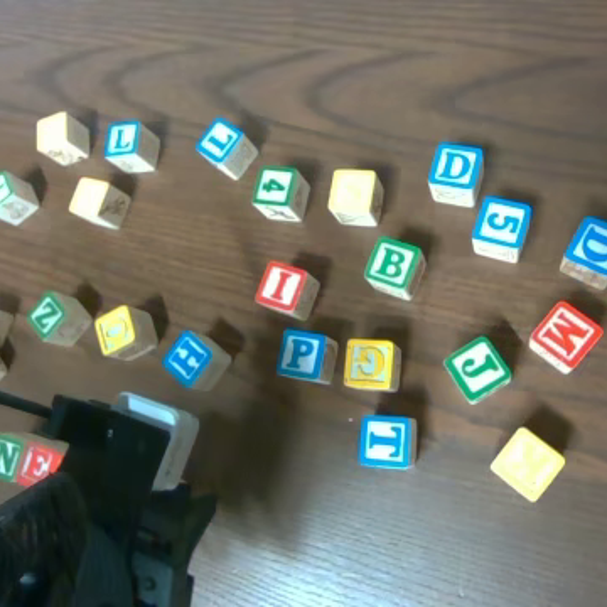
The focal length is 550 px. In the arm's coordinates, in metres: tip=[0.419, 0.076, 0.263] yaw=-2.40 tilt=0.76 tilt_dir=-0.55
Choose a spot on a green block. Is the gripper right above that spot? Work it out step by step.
Green block: at (476, 368)
Spot straight below the gripper: (454, 478)
Offset right in the image ≈ 0.019 m
Offset up in the image ≈ 0.064 m
Image right, in the arm's axes = (cos(yaw), sin(yaw)) = (cos(-2.40), sin(-2.40)) = (-0.737, -0.675)
Image up, in the arm's axes = (-sin(yaw), cos(yaw)) = (0.675, -0.737)
Move = offset right × image right + offset up × image up = 0.019 × (-0.737, -0.675) + 0.064 × (0.675, -0.737) = (0.029, -0.060) m
Goal = tip + move = (0.419, 0.076) + (0.029, -0.060) = (0.448, 0.016) m
Distance to move = √(0.029² + (-0.060)²) = 0.067 m
Lined up (within 0.02 m)? 0.067 ≥ 0.02, so no
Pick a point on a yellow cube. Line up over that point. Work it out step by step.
Yellow cube: at (528, 462)
Spot straight below the gripper: (454, 478)
Offset right in the image ≈ 0.045 m
Offset up in the image ≈ 0.009 m
Image right, in the arm's axes = (cos(yaw), sin(yaw)) = (cos(-2.40), sin(-2.40)) = (-0.737, -0.675)
Image up, in the arm's axes = (-sin(yaw), cos(yaw)) = (0.675, -0.737)
Move = offset right × image right + offset up × image up = 0.045 × (-0.737, -0.675) + 0.009 × (0.675, -0.737) = (-0.027, -0.037) m
Goal = tip + move = (0.419, 0.076) + (-0.027, -0.037) = (0.392, 0.039) m
Distance to move = √((-0.027)² + (-0.037)²) = 0.046 m
Lined up before moving (within 0.02 m)? 0.046 ≥ 0.02, so no
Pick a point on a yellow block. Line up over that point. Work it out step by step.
Yellow block: at (117, 336)
Spot straight below the gripper: (454, 478)
Offset right in the image ≈ -0.236 m
Offset up in the image ≈ 0.099 m
Image right, in the arm's axes = (cos(yaw), sin(yaw)) = (cos(-2.40), sin(-2.40)) = (-0.737, -0.675)
Image up, in the arm's axes = (-sin(yaw), cos(yaw)) = (0.675, -0.737)
Move = offset right × image right + offset up × image up = -0.236 × (-0.737, -0.675) + 0.099 × (0.675, -0.737) = (0.241, 0.086) m
Goal = tip + move = (0.419, 0.076) + (0.241, 0.086) = (0.660, 0.162) m
Distance to move = √(0.241² + 0.086²) = 0.256 m
Lined up before moving (within 0.02 m)? 0.256 ≥ 0.02, so no
